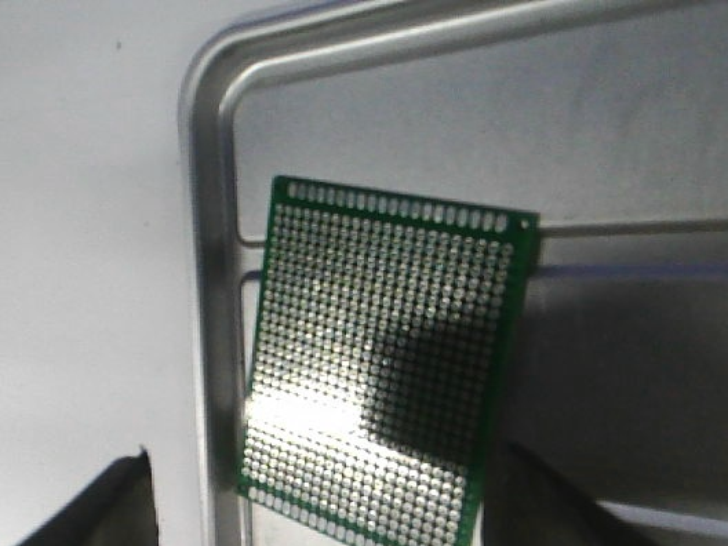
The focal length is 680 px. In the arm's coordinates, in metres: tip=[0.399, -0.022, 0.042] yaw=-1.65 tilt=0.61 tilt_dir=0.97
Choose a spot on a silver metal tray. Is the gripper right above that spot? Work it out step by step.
Silver metal tray: at (599, 116)
Where the gripper would land: (403, 452)
Error right in the image ≈ 0.039 m
Error up in the image ≈ 0.065 m
Image right, in the arm's axes = (cos(yaw), sin(yaw)) = (cos(-1.65), sin(-1.65)) = (-0.079, -0.997)
Image up, in the arm's axes = (-sin(yaw), cos(yaw)) = (0.997, -0.079)
Move = error right × image right + error up × image up = 0.039 × (-0.079, -0.997) + 0.065 × (0.997, -0.079) = (0.062, -0.044) m
New position = tip + move = (0.399, -0.022) + (0.062, -0.044) = (0.461, -0.066) m
Length of the move = √(0.062² + (-0.044)²) = 0.076 m
Lined up (within 0.02 m)? 0.076 ≥ 0.02, so no
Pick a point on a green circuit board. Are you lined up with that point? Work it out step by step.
Green circuit board: at (393, 290)
Where the gripper would land: (403, 452)
Error right in the image ≈ -0.001 m
Error up in the image ≈ 0.035 m
Image right, in the arm's axes = (cos(yaw), sin(yaw)) = (cos(-1.65), sin(-1.65)) = (-0.079, -0.997)
Image up, in the arm's axes = (-sin(yaw), cos(yaw)) = (0.997, -0.079)
Move = error right × image right + error up × image up = -0.001 × (-0.079, -0.997) + 0.035 × (0.997, -0.079) = (0.035, -0.002) m
New position = tip + move = (0.399, -0.022) + (0.035, -0.002) = (0.434, -0.024) m
Length of the move = √(0.035² + (-0.002)²) = 0.035 m
Lined up (within 0.02 m)? 0.035 ≥ 0.02, so no
